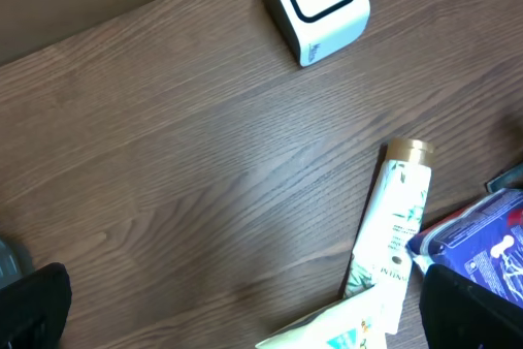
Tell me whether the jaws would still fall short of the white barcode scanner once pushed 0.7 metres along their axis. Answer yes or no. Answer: no
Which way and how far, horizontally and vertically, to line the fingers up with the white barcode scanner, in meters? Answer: right: 0.084 and up: 0.066
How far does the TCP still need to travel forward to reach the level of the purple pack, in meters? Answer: 0.171
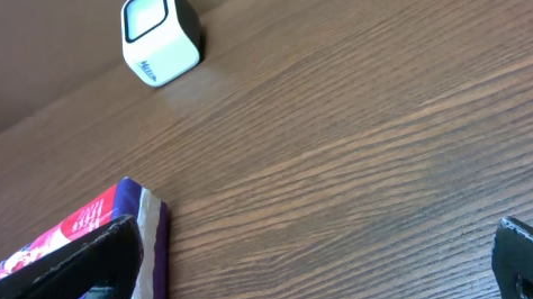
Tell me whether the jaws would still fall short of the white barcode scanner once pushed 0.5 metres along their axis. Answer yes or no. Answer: no
